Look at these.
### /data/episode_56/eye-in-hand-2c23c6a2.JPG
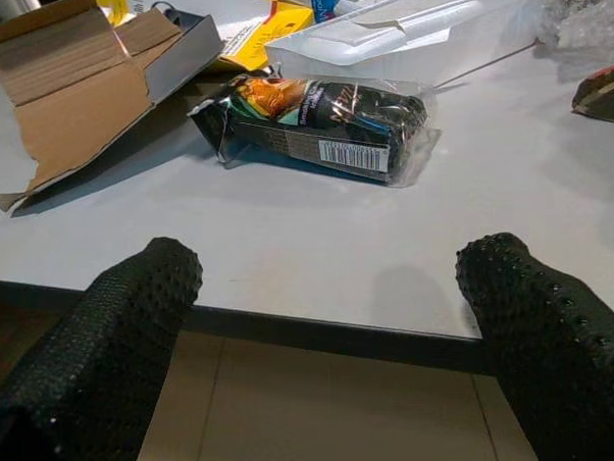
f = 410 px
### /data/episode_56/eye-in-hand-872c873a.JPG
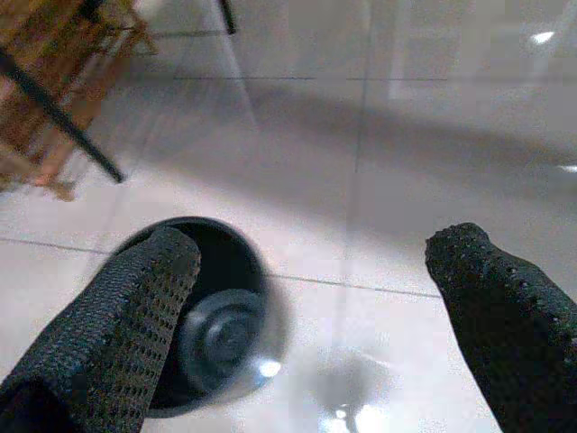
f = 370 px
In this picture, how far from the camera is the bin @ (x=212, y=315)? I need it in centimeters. Its depth is about 67.9 centimetres.
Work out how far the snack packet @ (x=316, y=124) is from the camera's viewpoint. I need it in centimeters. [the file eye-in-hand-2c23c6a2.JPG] It's roughly 18.2 centimetres from the lens.
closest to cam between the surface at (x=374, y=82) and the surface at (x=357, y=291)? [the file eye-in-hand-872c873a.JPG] The surface at (x=357, y=291) is closer to the camera.
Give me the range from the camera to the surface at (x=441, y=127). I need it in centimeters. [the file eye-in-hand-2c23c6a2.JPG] Somewhere near 21.3 centimetres.
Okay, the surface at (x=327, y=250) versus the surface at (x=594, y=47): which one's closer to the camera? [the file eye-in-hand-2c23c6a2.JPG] The surface at (x=327, y=250) is closer to the camera.
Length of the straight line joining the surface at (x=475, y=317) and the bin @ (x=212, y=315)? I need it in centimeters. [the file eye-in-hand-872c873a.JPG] Somewhere around 64.8 centimetres.
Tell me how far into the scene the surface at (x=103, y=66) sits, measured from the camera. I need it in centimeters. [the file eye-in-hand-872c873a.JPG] Somewhere near 102.6 centimetres.
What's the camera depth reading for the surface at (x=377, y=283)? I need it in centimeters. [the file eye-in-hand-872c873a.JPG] I'd estimate 67.2 centimetres.
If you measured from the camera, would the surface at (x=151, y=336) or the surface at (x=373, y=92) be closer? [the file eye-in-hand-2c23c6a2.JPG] That would be the surface at (x=151, y=336).
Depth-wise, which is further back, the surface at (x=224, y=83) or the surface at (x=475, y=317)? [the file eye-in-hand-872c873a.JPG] The surface at (x=224, y=83), it's more distant.
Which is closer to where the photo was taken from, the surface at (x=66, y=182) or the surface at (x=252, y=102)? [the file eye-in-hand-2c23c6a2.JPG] Pretty sure it's the surface at (x=252, y=102).
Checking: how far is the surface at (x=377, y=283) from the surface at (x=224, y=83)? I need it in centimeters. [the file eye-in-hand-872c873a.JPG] Straight line: 64.9 centimetres.
